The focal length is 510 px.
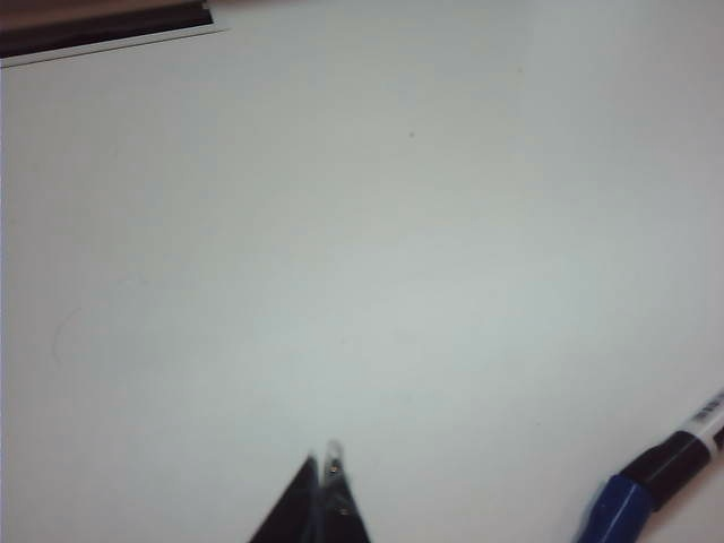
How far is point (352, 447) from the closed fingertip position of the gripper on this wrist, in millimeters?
116

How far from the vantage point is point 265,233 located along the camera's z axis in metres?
0.288

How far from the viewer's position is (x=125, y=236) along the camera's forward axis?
0.945ft

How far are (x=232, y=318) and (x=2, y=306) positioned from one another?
0.385ft

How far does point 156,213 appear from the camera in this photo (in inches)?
11.83

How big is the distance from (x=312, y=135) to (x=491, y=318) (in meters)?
0.183

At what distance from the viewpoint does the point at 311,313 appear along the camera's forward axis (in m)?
0.250

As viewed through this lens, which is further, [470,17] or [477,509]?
[470,17]

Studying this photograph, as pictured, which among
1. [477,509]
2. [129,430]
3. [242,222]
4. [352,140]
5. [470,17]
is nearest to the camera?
[477,509]

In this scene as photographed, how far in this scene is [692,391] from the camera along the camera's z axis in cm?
21.9

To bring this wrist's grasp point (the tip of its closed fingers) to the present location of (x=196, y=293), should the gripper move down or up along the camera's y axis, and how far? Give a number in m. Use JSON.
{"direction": "up", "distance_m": 0.027}

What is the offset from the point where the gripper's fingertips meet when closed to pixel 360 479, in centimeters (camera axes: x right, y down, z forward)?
(0.5, 4.1, 10.3)

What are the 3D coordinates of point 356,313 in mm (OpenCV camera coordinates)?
(-7, 20, 250)

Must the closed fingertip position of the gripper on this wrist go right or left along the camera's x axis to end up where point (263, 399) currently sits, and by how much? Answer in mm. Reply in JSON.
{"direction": "left", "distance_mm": 37}

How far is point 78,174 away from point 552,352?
0.981 feet

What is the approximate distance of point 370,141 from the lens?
0.343 m

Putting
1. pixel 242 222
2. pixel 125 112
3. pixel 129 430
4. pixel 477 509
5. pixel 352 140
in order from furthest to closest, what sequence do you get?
pixel 125 112
pixel 352 140
pixel 242 222
pixel 129 430
pixel 477 509

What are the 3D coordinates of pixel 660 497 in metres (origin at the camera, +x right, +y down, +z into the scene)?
(0.102, 0.079, 0.182)

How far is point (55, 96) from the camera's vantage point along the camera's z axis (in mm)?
389

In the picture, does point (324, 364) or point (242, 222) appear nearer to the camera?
point (324, 364)

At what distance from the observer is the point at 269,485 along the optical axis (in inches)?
7.77

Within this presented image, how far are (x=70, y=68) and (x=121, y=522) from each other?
376mm

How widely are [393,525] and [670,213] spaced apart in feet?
0.749

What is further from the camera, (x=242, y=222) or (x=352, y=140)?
(x=352, y=140)

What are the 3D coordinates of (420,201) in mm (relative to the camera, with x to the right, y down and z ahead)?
(29, -42, 302)

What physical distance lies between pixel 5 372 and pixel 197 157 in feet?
0.545

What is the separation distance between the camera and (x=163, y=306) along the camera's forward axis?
0.838 feet
